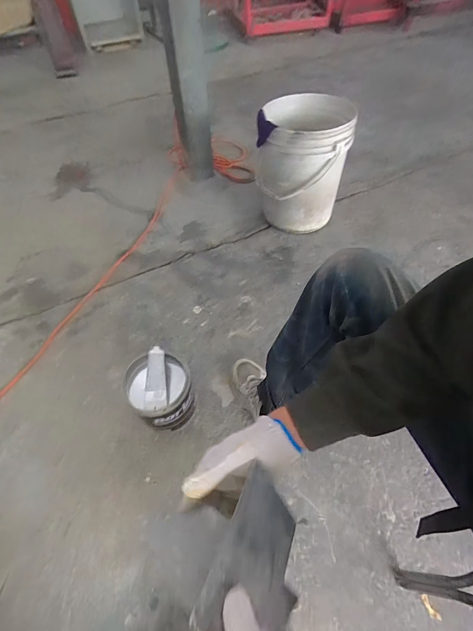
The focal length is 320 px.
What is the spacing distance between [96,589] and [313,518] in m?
0.471

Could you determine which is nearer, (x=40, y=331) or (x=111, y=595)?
(x=111, y=595)

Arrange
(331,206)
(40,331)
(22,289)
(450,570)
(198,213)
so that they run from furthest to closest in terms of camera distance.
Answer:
(198,213) > (331,206) > (22,289) > (40,331) > (450,570)

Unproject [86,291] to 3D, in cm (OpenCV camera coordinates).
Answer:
(-49.1, -7.9, 105.1)

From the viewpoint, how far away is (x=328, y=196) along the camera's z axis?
1.144m

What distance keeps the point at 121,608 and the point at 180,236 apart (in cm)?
106.1

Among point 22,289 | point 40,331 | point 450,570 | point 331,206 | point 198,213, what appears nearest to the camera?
point 450,570

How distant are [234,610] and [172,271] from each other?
37.52 inches

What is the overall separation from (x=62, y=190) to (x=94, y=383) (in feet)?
3.355

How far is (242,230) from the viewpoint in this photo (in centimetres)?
124.8

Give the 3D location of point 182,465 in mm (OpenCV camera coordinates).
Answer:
(-136, 373, 804)

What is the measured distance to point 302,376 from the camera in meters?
0.598

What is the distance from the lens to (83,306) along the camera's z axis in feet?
3.316

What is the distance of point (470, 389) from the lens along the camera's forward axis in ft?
1.107

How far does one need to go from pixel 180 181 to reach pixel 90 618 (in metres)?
1.389

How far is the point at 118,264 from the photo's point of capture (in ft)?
3.650

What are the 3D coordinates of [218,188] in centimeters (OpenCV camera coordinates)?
(-8.1, -56.2, 142.9)

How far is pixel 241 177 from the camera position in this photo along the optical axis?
146.8 centimetres

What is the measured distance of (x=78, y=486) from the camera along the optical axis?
0.747m

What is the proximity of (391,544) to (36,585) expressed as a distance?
2.417 feet

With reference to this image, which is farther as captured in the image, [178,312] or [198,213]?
[198,213]

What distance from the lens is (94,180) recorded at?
1.480 m

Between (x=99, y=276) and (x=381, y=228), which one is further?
(x=381, y=228)
